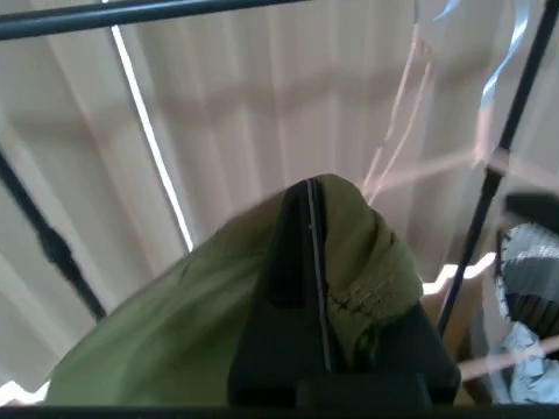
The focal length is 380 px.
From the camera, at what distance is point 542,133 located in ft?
3.436

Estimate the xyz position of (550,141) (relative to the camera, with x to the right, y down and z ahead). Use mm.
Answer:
(785, -198, 1080)

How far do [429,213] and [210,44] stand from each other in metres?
0.778

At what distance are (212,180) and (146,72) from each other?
28.9 centimetres

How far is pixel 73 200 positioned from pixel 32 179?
0.289 ft

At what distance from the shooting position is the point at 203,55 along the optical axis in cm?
70.1

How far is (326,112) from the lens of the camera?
0.817m

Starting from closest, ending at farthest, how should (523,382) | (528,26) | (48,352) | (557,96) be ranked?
1. (523,382)
2. (528,26)
3. (557,96)
4. (48,352)

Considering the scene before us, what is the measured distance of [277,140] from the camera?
860 mm

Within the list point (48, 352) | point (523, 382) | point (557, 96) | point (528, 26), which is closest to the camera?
point (523, 382)

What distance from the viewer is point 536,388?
0.687 m

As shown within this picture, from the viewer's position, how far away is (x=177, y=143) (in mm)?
785

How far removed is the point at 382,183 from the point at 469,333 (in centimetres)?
50.9

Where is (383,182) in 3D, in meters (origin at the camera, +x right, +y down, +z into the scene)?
(0.275, -0.074, 1.003)

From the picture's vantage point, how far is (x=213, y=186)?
2.974 feet

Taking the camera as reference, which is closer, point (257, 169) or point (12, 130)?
point (12, 130)

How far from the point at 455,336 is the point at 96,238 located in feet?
3.596

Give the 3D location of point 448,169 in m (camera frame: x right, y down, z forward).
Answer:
(0.459, -0.110, 1.022)

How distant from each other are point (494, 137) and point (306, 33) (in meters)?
0.606

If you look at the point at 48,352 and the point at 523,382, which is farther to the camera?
the point at 48,352

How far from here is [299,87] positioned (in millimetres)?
784

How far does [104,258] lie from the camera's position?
956 mm

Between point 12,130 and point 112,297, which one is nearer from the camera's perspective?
point 12,130
